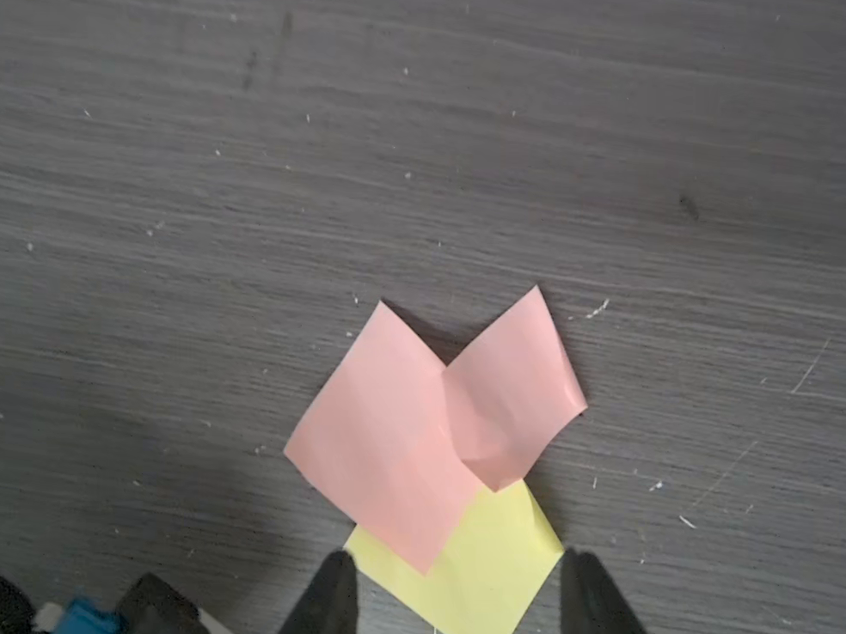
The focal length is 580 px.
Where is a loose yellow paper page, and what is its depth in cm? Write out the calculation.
Pixel: (477, 594)
Endpoints: (413, 611), (509, 487)
Apparent size = sqrt((509 - 413)**2 + (611 - 487)**2) = 157 px
Actual size ~ 6.3 cm
Distance = focal length * actual size / apparent size = 580 * 6.3 / 157 = 23.3 cm
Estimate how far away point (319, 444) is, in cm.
24.1
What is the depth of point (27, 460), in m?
0.257
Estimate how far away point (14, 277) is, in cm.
26.9
